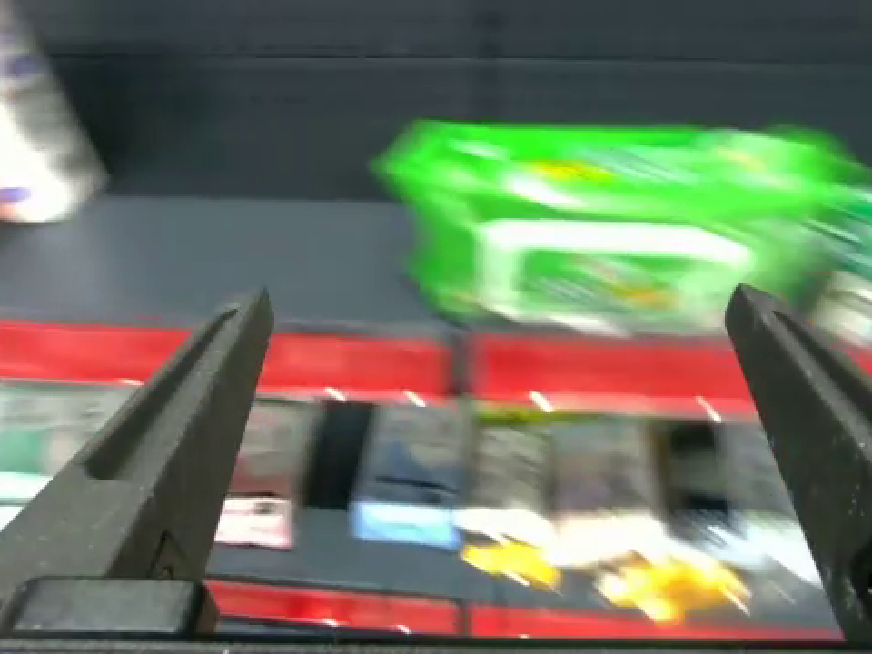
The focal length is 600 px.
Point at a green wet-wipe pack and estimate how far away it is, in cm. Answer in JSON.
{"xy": [600, 227], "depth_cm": 27.4}
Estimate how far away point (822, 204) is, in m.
0.261
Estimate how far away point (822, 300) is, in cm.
32.6
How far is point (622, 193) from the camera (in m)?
0.270
